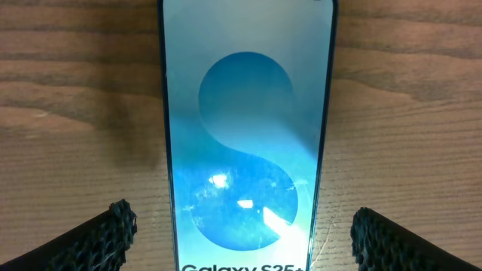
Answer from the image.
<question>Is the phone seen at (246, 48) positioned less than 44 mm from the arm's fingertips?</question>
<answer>no</answer>
